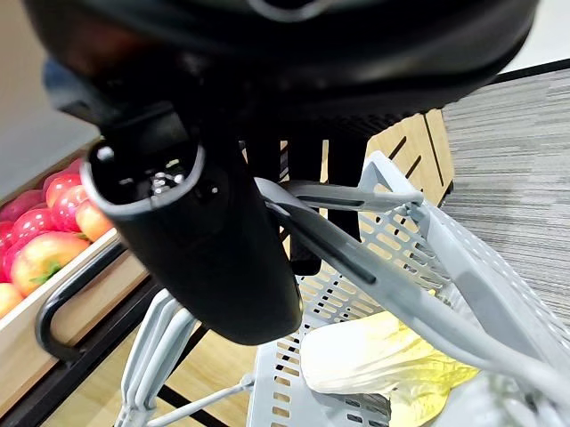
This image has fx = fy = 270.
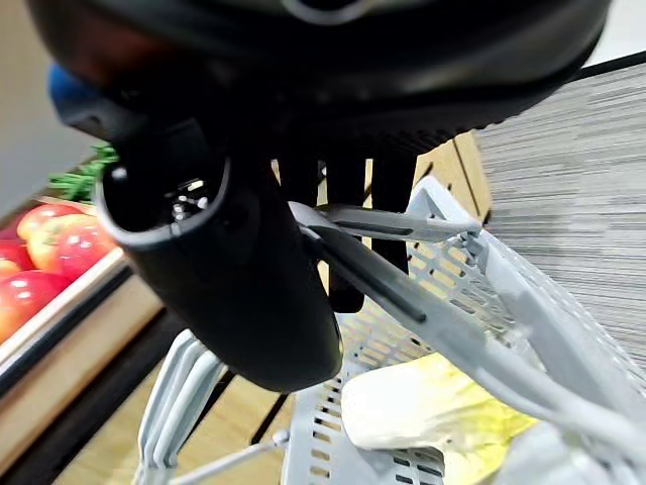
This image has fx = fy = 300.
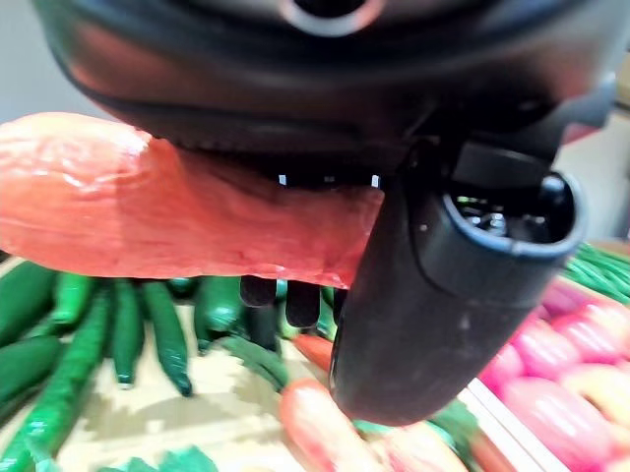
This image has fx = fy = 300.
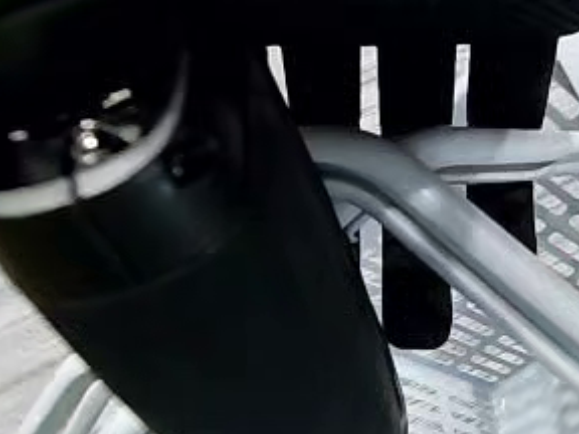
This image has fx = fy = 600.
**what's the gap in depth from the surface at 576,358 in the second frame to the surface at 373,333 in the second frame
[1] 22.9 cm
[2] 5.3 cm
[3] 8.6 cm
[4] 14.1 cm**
1

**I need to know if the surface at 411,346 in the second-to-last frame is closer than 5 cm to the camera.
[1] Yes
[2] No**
2

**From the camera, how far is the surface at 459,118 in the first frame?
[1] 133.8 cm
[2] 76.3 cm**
1

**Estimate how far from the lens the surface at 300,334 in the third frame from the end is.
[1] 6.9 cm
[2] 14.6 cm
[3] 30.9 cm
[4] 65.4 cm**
1

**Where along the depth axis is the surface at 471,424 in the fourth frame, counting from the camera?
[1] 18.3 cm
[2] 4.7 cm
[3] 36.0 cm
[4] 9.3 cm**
3

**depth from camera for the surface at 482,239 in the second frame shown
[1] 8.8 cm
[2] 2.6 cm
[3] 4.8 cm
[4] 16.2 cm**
4

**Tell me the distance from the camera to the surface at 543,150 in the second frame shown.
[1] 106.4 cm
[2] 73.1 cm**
1

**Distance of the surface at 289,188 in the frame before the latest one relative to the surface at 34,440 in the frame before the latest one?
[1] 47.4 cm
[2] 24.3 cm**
2

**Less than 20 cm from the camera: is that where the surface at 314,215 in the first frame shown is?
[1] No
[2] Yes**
2

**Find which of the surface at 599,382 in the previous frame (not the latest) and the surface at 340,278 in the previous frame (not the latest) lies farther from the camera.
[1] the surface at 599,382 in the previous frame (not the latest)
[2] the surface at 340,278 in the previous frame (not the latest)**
1

